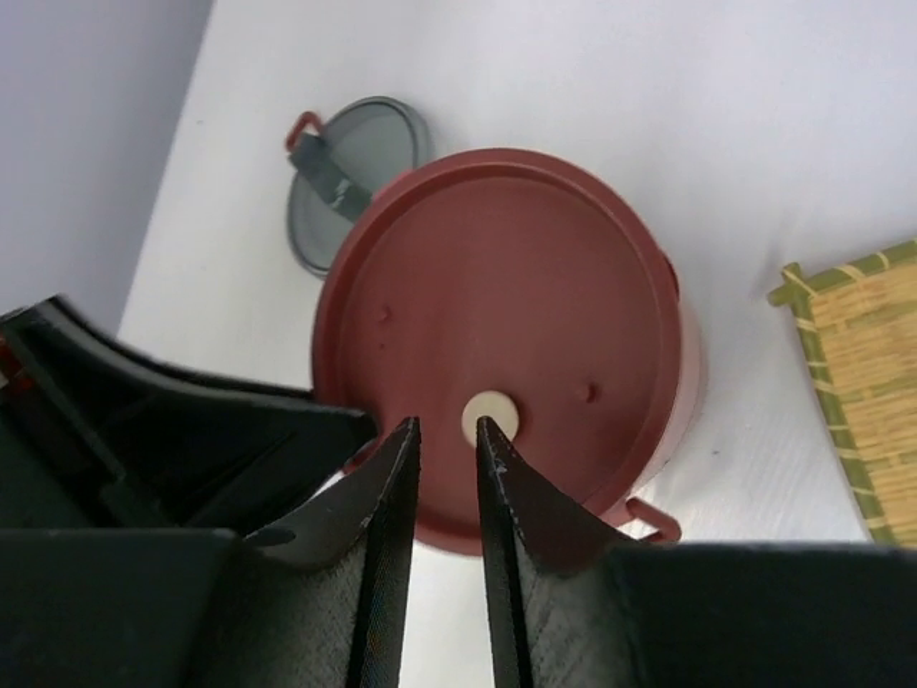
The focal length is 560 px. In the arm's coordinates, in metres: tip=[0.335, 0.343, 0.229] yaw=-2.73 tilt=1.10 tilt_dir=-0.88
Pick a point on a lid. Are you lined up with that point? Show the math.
Lid: pixel (502, 275)
Where the gripper would land if lowered vertically: (519, 427)
Offset right in the image ≈ -0.005 m
Offset up in the image ≈ 0.056 m
Image right, in the arm's axes = (cos(yaw), sin(yaw)) = (cos(-2.73), sin(-2.73)) = (-0.916, -0.400)
Image up, in the arm's axes = (-sin(yaw), cos(yaw)) = (0.400, -0.916)
Move = offset right × image right + offset up × image up = -0.005 × (-0.916, -0.400) + 0.056 × (0.400, -0.916) = (0.027, -0.049) m
Goal = tip + move = (0.335, 0.343) + (0.027, -0.049) = (0.362, 0.294) m
Length of the move = √(0.027² + (-0.049)²) = 0.056 m
Lined up (within 0.02 m)? 0.056 ≥ 0.02, so no
